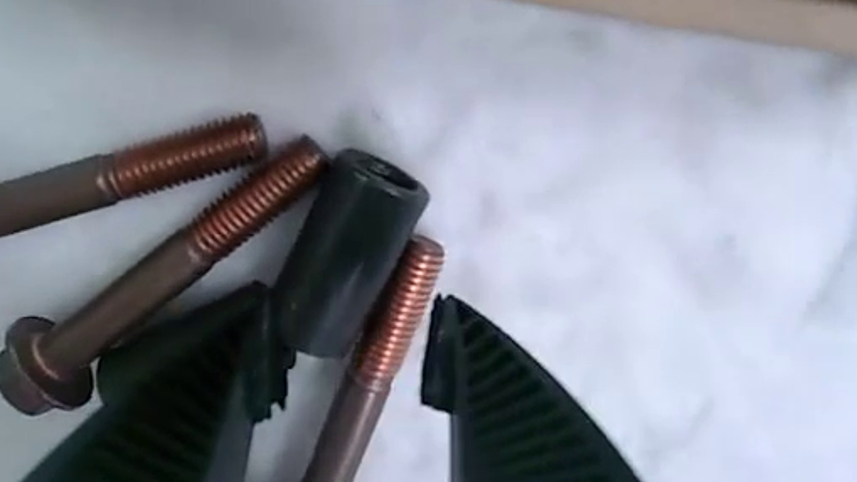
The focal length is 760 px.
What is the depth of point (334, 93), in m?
0.140
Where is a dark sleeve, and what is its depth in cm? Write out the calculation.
Position in the image: (349, 250)
Edges: (294, 350), (387, 163)
Apparent size = sqrt((387 - 294)**2 + (350 - 163)**2) = 209 px
Real size ~ 3.7 cm
Depth = focal length * real size / apparent size = 760 * 3.7 / 209 = 13.5 cm
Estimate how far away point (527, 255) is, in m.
0.144
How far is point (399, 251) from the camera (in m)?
0.136
